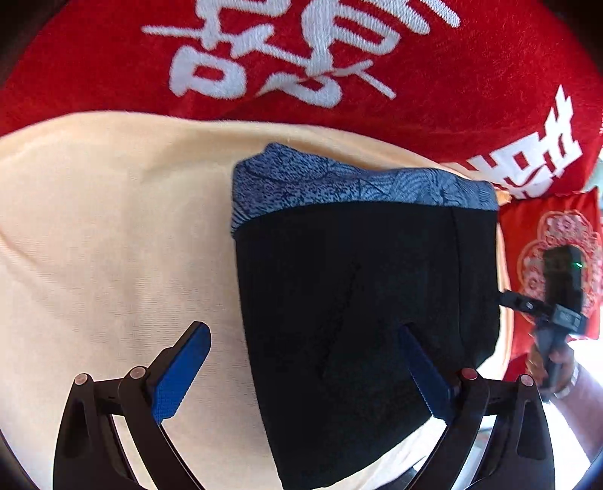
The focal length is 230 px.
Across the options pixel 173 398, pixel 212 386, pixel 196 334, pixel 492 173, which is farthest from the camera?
pixel 492 173

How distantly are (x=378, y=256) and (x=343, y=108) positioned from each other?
11.4 centimetres

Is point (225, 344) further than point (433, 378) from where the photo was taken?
Yes

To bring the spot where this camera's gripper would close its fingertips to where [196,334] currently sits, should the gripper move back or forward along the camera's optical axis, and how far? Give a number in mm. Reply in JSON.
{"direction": "back", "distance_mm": 36}

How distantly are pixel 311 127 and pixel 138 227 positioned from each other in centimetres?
14.6

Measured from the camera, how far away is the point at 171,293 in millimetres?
137

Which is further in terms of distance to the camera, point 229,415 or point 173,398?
point 229,415

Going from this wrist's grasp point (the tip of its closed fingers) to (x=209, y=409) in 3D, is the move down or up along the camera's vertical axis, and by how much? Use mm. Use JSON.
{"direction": "down", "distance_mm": 87}

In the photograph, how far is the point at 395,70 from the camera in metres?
0.107

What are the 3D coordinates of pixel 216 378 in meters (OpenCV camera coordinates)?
(-0.066, 0.093, 0.149)

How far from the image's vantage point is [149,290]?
130 millimetres

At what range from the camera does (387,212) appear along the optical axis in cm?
14.7

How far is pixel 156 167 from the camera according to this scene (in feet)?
0.425

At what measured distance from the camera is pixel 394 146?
0.667ft

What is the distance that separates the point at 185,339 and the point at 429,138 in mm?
259

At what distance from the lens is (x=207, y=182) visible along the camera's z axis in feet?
0.482

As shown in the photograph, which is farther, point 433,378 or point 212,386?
point 212,386

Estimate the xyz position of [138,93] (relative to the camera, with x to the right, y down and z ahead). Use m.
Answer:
(-0.122, -0.120, 0.106)

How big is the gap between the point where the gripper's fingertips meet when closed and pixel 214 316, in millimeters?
65

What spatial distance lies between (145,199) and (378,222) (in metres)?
0.158

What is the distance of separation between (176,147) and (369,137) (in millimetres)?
163

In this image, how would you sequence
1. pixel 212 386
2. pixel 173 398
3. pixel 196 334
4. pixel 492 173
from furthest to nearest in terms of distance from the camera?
pixel 492 173
pixel 212 386
pixel 196 334
pixel 173 398

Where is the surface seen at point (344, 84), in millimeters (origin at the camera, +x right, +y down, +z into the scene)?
(28, -117, 125)

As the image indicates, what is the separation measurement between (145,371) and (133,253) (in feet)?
0.306

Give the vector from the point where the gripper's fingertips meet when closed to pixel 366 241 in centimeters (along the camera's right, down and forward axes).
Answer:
(3.9, -4.4, 0.8)

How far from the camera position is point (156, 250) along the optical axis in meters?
0.133

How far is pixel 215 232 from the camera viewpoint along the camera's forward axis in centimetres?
15.1
